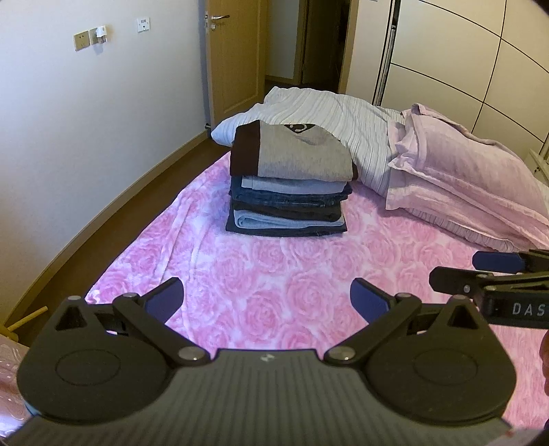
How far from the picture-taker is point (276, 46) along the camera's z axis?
2841 mm

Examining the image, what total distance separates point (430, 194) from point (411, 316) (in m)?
0.78

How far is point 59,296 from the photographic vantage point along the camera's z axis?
1000 millimetres

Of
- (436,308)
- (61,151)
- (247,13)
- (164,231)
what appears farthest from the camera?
(247,13)

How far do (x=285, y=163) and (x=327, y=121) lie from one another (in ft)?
1.57

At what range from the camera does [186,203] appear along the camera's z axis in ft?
2.43

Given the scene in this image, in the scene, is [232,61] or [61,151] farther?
[232,61]

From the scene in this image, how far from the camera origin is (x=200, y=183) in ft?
2.63

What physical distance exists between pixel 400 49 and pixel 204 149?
5.935ft

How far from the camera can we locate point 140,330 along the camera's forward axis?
0.07m

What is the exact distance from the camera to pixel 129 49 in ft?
3.42

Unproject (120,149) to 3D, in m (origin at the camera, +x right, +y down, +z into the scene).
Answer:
(-0.899, -0.417, 1.330)

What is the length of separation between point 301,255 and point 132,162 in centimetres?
132.5

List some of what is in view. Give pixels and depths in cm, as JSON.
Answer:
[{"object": "wall", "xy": [85, 120], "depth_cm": 102.1}, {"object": "wooden door", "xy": [233, 58], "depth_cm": 178.2}, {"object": "dark sleeve", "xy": [245, 151], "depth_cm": 58.4}, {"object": "white striped duvet", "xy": [336, 116], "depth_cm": 98.0}, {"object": "pink pillow", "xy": [463, 171], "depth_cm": 62.1}, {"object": "pink rose-patterned bed cover", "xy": [274, 274], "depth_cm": 61.7}]

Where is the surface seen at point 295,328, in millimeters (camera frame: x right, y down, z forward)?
(57, 235, 519)

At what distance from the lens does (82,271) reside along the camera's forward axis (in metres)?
1.13

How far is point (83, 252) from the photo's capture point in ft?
3.99

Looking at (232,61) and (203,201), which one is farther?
(232,61)
